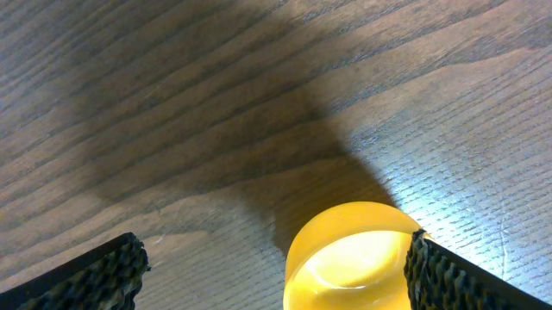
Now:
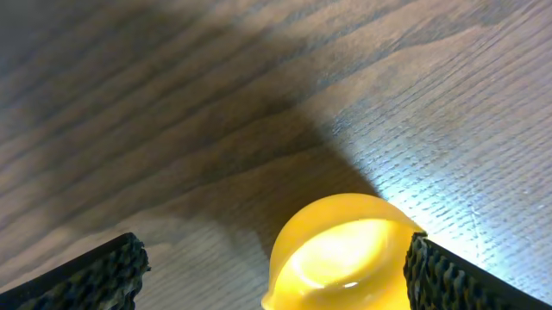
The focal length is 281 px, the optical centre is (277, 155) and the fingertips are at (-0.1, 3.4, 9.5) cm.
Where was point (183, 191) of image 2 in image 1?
[225, 183]
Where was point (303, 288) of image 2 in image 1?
[317, 288]
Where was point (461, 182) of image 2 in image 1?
[493, 199]
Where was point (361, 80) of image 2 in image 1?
[403, 93]
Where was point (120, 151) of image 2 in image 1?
[169, 143]
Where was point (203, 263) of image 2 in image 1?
[236, 253]
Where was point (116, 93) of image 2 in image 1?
[171, 88]
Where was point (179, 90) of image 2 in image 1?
[230, 90]
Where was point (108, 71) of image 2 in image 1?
[167, 67]
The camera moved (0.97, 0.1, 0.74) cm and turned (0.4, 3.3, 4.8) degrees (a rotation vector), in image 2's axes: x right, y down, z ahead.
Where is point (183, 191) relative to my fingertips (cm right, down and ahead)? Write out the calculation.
In image 1: (225, 183)
Lens distortion: small
Corrected for the turn = (225, 183) rotated by (-0.4, -3.3, -4.8) degrees = (211, 190)
Parallax in x = 211 - 183 = 28 px
Pixels from centre = 211 - 277 = -66 px
Depth = (focal length * move right - pixels from centre * move ahead) / parallax = (281 * 0.97 - (-66) * 0.74) / 28 = (272.57 - (-48.84)) / 28 = 321.41 / 28 = 11.5 cm
Right of the camera = (x - centre x) * depth / focal length = (183 - 277) * 11.5 / 281 = -3.8 cm
Down from the camera = (y - centre y) * depth / focal length = (191 - 155) * 11.5 / 281 = 1.5 cm
From the fingertips = (right, down, depth) - fingertips = (-3.8, 1.5, 11.5) - (-0.1, 3.4, 9.5) = (-3.7, -1.9, 2.0) cm
Between the fingers? no
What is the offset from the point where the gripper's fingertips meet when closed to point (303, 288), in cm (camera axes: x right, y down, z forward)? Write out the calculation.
In image 1: (317, 288)
Lens distortion: small
Corrected for the turn = (317, 288) rotated by (-0.4, -3.3, -4.8) degrees = (312, 286)
Parallax in x = 312 - 303 = 9 px, too small to triangulate
Estimated depth ~ 12.1 cm
Right of the camera = (x - centre x) * depth / focal length = (303 - 277) * 12.1 / 281 = 1.1 cm
Down from the camera = (y - centre y) * depth / focal length = (288 - 155) * 12.1 / 281 = 5.7 cm
From the fingertips = (right, down, depth) - fingertips = (1.1, 5.7, 12.1) - (-0.1, 3.4, 9.5) = (1.2, 2.3, 2.6) cm
Between the fingers? no
